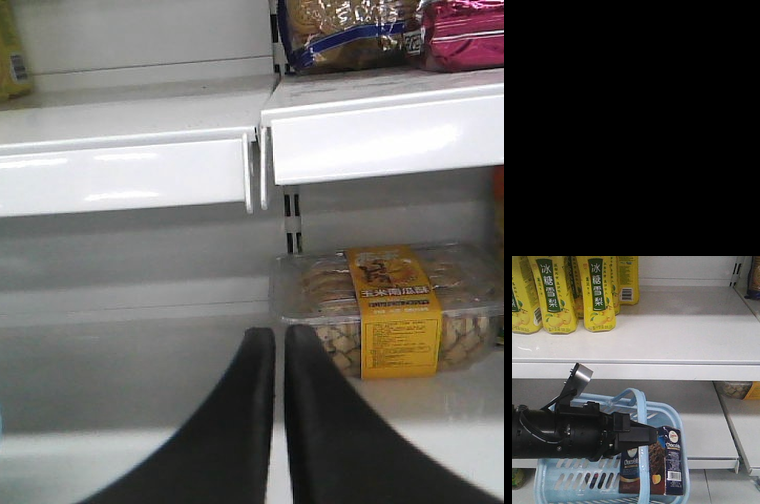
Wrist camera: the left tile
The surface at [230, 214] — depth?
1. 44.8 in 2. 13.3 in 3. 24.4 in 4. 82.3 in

3.

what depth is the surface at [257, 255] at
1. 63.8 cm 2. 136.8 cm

1.

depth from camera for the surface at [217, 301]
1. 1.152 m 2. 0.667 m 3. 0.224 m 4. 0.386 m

2.

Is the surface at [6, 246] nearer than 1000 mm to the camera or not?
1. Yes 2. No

1.

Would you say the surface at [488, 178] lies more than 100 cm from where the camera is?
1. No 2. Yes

1.

